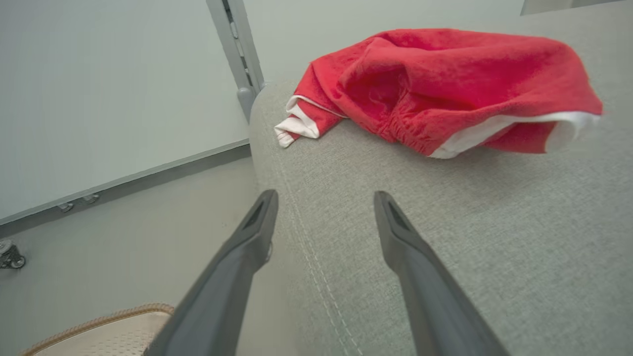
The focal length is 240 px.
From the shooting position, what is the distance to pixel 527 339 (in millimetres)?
122

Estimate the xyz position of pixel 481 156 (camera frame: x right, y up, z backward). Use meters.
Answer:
(0.134, 0.018, -0.193)

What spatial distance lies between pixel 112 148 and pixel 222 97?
0.338 meters

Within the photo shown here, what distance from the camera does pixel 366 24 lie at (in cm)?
67.9

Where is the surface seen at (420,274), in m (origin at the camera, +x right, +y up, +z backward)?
(0.030, -0.028, -0.069)

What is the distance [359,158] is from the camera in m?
0.227

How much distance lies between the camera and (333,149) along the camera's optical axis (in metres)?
0.247

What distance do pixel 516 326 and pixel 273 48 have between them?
2.312ft

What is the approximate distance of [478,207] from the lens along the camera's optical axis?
0.167 metres

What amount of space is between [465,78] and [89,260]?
880mm

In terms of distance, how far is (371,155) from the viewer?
0.224 m

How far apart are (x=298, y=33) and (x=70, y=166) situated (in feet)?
2.396

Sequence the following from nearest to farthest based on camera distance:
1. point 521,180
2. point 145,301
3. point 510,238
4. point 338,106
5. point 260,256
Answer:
point 260,256 → point 510,238 → point 521,180 → point 338,106 → point 145,301

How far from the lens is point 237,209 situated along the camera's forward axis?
2.194 ft

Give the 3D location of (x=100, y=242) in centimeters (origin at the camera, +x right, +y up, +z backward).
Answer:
(-59.9, -17.7, -65.6)

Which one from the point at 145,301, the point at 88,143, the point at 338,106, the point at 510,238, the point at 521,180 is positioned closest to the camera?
the point at 510,238

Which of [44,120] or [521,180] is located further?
[44,120]

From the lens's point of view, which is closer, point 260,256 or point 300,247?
point 260,256

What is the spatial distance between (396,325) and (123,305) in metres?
0.635

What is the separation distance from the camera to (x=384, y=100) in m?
0.225

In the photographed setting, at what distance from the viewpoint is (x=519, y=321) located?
0.126 metres

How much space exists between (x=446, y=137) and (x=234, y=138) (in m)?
0.701

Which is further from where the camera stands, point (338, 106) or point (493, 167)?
point (338, 106)
